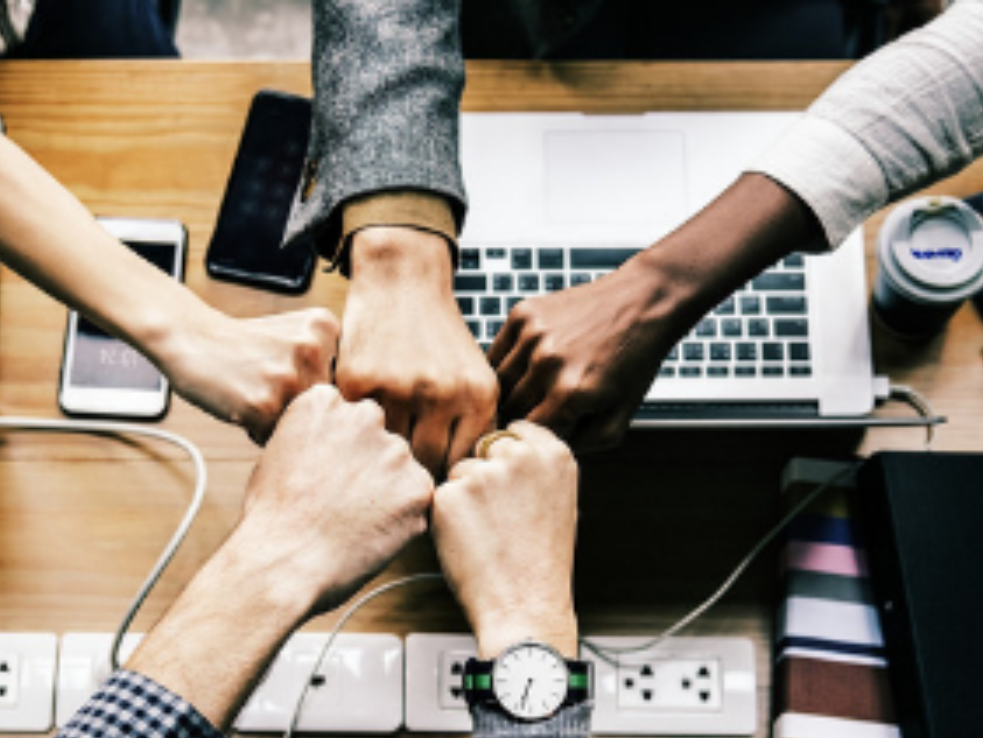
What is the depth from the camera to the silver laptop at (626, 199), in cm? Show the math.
Edges: (456, 270), (866, 270)
Physical size parallel to the image plane ≈ 34.5 cm
Size in pixels = 866 - 456 = 410 px
Focal length ≈ 1150 px
Depth = focal length · physical size / size in pixels = 1150 · 34.5 / 410 = 96.8 cm
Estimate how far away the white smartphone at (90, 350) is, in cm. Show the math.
Edges: (132, 219), (111, 418)
Physical size parallel to the image plane ≈ 17.8 cm
Size in pixels = √((132 - 111)² + (418 - 219)²) = 200 px
Depth = focal length · physical size / size in pixels = 1150 · 17.8 / 200 = 102.3 cm
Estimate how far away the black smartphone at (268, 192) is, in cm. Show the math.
Edges: (298, 94), (257, 288)
Physical size parallel to the image plane ≈ 18.0 cm
Size in pixels = √((298 - 257)² + (288 - 94)²) = 198 px
Depth = focal length · physical size / size in pixels = 1150 · 18.0 / 198 = 104.5 cm
